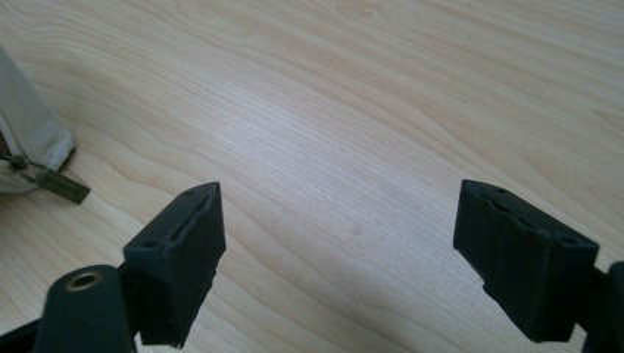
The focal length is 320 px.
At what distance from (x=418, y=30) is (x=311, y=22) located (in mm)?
76

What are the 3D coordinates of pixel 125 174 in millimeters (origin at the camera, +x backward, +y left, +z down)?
(-170, 99, -1)

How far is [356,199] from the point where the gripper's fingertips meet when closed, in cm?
5.2

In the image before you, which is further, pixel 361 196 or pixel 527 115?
pixel 527 115

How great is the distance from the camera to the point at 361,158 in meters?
0.174

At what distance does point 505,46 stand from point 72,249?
0.281m

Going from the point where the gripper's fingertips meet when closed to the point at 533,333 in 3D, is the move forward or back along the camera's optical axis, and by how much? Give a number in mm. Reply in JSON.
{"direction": "back", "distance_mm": 44}

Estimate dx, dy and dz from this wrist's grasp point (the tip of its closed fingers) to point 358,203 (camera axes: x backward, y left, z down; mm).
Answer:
(-49, -15, 7)

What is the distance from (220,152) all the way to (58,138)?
0.274 ft

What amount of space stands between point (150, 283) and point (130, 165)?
13.1 cm

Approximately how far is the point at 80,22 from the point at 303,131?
0.195 meters

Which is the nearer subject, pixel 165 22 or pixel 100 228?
pixel 100 228

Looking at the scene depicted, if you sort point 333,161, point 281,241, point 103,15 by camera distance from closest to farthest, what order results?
point 281,241 → point 333,161 → point 103,15

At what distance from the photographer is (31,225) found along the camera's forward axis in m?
0.157

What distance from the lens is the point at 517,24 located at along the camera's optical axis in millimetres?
224

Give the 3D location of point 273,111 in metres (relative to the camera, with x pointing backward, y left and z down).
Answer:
(-0.190, 0.023, -0.039)

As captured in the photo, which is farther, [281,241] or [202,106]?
[202,106]

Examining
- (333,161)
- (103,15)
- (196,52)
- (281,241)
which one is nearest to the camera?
(281,241)

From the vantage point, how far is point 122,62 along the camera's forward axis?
212mm

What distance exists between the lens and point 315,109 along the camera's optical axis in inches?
7.48

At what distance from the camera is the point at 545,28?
0.221 m

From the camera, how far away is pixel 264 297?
0.461 feet

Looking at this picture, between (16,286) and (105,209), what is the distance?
0.047m

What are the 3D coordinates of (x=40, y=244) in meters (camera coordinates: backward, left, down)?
(-0.152, 0.130, 0.033)

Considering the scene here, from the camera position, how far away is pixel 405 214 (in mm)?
159

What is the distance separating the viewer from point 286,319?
0.136 meters

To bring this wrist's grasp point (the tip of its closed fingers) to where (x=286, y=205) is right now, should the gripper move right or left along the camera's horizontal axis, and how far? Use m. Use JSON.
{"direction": "left", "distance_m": 0.022}
